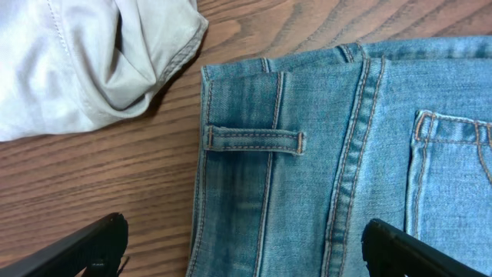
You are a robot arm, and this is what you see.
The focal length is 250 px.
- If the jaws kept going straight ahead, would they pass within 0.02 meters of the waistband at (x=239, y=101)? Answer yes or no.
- no
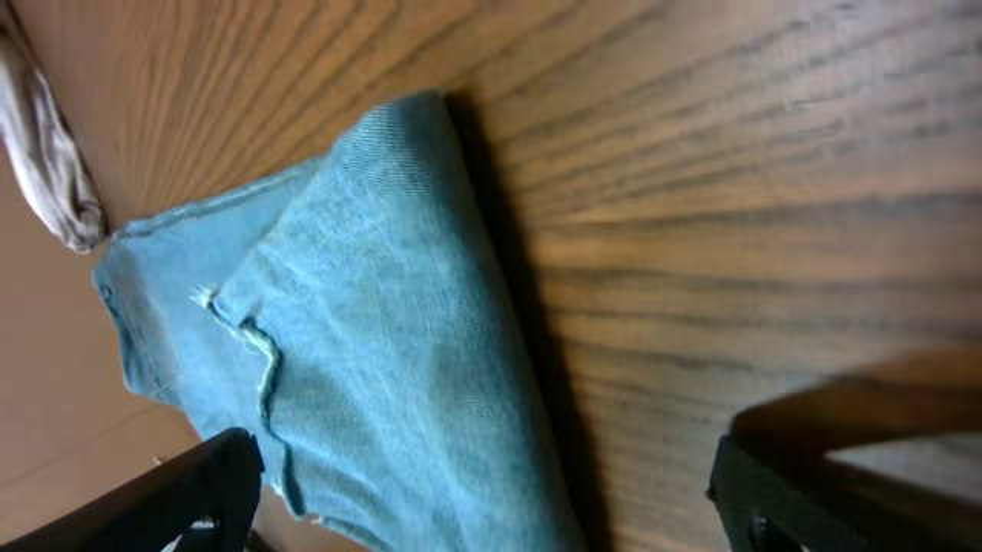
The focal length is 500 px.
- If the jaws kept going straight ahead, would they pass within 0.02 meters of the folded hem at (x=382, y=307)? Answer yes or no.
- no
